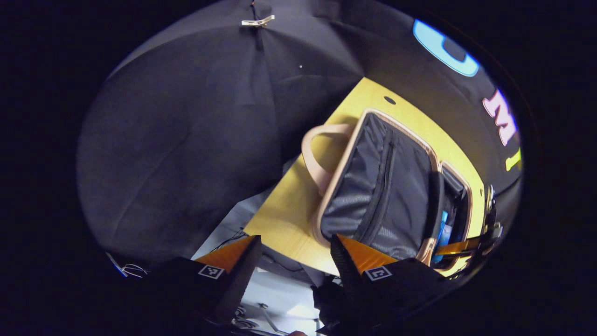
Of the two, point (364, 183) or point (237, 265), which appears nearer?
point (237, 265)

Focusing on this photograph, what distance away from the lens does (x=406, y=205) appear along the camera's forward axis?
208 mm

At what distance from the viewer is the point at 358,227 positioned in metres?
0.186

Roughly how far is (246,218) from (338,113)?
824mm

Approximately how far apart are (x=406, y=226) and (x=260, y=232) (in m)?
0.250

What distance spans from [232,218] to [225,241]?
18.9 centimetres

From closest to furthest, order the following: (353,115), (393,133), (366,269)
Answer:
(366,269), (393,133), (353,115)

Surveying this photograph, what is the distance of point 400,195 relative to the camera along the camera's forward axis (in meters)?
0.213

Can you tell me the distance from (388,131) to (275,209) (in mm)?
293

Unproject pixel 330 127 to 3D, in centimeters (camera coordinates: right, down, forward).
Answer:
(5.9, -9.3, 26.7)

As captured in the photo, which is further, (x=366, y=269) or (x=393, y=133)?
(x=393, y=133)

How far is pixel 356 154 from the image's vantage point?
0.228m

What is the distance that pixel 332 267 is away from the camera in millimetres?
209

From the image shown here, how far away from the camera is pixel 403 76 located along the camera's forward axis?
339 mm

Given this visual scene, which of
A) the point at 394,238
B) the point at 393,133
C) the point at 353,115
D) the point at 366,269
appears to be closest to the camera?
the point at 366,269

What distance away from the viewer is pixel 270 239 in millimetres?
223

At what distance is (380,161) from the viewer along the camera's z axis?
0.781 feet

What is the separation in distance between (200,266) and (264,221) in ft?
0.587

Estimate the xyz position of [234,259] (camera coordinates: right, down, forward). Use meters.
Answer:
(-0.047, 0.073, 0.083)

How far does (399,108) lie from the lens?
0.450 metres

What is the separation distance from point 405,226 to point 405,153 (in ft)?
0.551

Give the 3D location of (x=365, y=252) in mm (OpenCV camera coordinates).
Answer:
(53, 74, 93)

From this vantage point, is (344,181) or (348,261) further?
(344,181)
